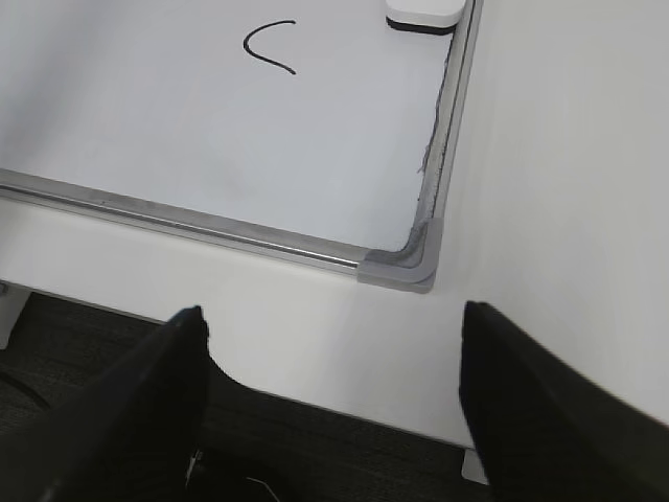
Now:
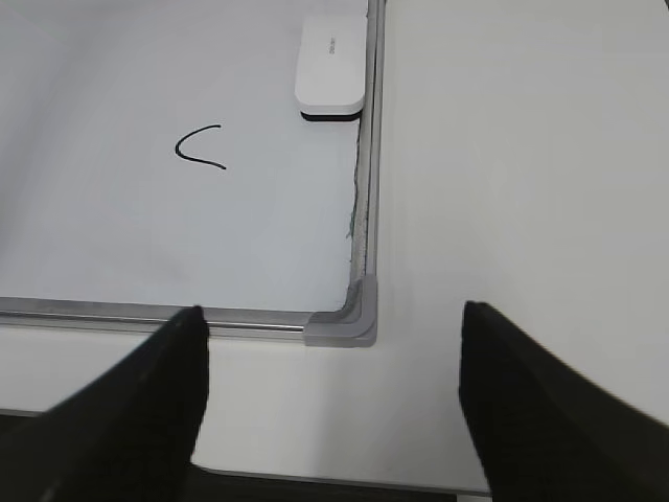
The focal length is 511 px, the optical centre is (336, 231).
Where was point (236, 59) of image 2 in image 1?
out of view
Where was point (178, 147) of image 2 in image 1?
[246, 42]
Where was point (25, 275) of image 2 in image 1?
[80, 161]
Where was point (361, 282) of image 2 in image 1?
[426, 225]
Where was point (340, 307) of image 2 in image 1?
[400, 248]
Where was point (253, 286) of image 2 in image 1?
[310, 210]
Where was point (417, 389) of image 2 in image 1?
hidden
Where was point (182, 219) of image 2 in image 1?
[243, 124]
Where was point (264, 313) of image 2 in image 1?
[319, 241]
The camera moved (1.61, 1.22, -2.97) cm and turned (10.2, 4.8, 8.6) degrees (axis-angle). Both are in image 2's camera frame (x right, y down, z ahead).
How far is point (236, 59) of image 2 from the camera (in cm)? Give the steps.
In image 1: out of view, so can't triangulate
Depth ≈ 51.6 cm
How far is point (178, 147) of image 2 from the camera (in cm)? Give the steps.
In image 1: (246, 42)
Lens distortion: small
With the camera's turn undone = (246, 42) rotated by (-10.2, -4.8, -8.6) degrees = (186, 155)
Disparity in x = 186 - 178 = 8 px, too small to triangulate
Depth ≈ 44.9 cm
